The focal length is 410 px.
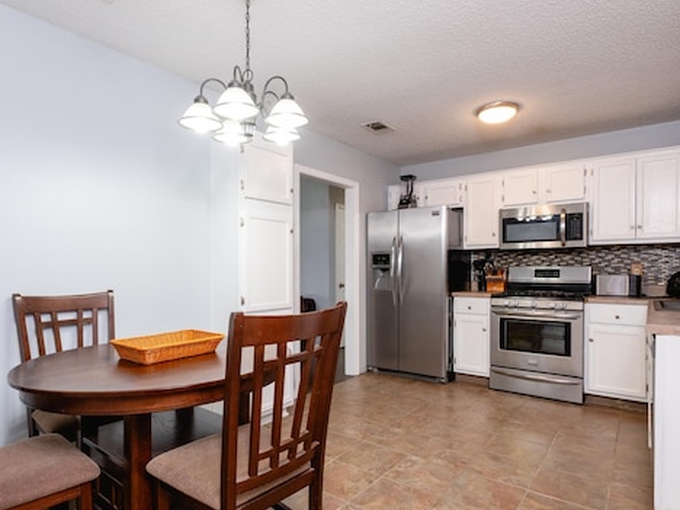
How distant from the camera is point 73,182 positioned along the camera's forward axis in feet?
7.50

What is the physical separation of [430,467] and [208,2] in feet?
9.20

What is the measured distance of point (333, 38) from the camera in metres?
2.37

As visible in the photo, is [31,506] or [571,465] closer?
[31,506]

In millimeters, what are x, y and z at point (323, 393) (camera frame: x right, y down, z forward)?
(-59, 486, 1420)

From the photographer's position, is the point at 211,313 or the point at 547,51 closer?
the point at 547,51

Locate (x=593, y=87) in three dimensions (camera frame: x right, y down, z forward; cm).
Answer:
(183, -121, 302)

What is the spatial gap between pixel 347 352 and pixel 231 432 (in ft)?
11.3

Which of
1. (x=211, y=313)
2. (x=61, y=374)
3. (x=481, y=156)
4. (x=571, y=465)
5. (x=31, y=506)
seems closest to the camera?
(x=31, y=506)

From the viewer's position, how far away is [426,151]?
4.65 m

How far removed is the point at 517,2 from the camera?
207cm

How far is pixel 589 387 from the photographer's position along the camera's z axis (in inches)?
139

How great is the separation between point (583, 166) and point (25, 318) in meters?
4.38

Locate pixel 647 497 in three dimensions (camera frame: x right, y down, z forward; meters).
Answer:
(1.57, 1.24, 2.08)

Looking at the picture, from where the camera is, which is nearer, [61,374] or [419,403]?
[61,374]

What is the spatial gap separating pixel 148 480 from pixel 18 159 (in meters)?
1.75

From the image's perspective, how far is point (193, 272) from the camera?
9.50 ft

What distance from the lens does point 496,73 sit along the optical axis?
9.19 feet

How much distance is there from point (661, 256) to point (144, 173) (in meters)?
4.36

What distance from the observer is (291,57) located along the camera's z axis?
258 cm

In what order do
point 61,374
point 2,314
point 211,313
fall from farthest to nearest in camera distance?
point 211,313, point 2,314, point 61,374

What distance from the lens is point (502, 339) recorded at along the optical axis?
3917mm

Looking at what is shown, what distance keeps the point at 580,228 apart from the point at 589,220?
0.41 feet
